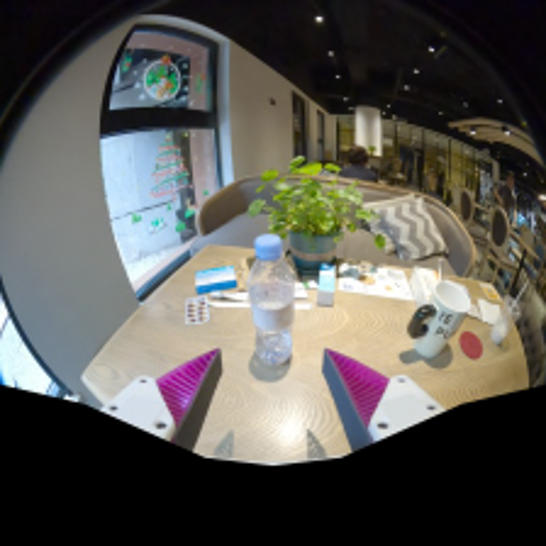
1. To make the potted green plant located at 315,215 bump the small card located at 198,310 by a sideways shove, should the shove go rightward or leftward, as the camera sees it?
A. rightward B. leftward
B.
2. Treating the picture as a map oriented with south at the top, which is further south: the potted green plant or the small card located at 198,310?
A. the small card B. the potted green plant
B.
